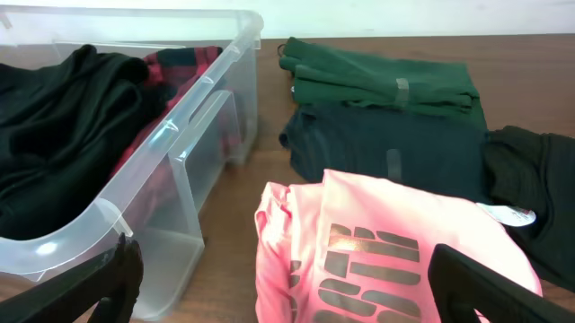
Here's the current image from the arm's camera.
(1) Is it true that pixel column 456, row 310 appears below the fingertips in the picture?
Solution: yes
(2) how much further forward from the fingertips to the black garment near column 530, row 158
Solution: ~6.4 inches
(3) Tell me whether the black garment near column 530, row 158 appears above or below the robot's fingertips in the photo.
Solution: above
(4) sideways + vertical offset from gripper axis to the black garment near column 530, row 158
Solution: right: 8.5 inches and down: 1.3 inches
